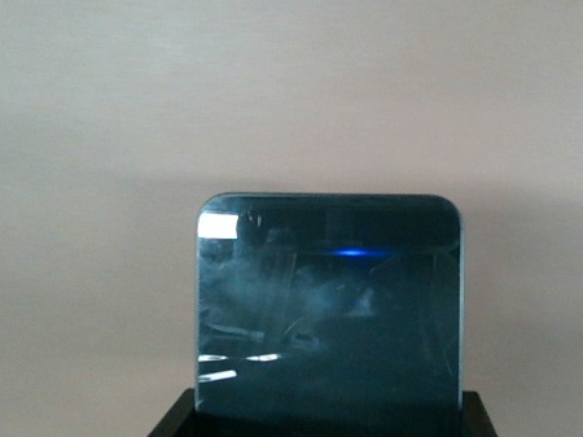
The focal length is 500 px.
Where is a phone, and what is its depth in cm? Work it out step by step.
Pixel: (332, 293)
Edge pixels: (197, 343), (460, 346)
Size in the image = √((460 - 197)² + (346 - 343)²) = 263 px
Actual size ≈ 7.3 cm
Distance = focal length × actual size / size in the image = 500 × 7.3 / 263 = 13.9 cm
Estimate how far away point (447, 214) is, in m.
0.140
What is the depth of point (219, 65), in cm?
21.4
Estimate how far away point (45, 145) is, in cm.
21.8
